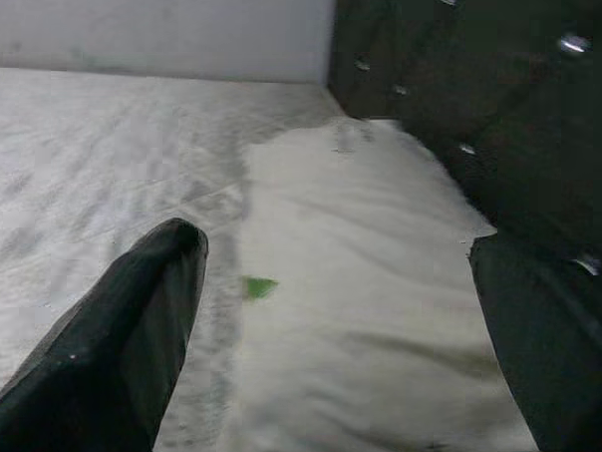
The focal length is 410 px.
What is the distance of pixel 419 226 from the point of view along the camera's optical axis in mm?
426

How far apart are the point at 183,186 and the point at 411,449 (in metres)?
0.624

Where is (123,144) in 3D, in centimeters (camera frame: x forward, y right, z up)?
(93.4, -40.8, 18.8)

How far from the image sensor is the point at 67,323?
0.202ft

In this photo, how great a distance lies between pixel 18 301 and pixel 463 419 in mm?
528

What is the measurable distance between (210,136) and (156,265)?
99.3 centimetres

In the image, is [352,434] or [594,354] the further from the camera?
[352,434]

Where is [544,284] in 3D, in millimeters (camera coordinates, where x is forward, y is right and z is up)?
(74, 45, -11)

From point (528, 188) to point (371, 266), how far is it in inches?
9.46

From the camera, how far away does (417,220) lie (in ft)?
1.424

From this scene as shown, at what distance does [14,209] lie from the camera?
68.8 cm

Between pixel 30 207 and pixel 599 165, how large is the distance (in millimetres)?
808

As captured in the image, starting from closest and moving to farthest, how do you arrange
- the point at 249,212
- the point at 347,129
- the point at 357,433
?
the point at 357,433 → the point at 249,212 → the point at 347,129

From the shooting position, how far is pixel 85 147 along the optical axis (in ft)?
2.977

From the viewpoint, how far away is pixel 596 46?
0.392 metres

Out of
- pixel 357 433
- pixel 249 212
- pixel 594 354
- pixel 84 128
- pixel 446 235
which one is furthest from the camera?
pixel 84 128

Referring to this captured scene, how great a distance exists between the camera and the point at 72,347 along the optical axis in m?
0.057

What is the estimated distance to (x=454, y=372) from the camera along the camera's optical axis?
1.068ft

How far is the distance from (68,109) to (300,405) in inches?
42.65

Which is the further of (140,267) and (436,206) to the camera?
(436,206)

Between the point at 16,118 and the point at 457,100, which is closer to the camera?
the point at 457,100

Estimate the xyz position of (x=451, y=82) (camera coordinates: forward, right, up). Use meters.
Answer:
(0.644, 0.242, 0.230)

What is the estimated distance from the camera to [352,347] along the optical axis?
1.109 ft
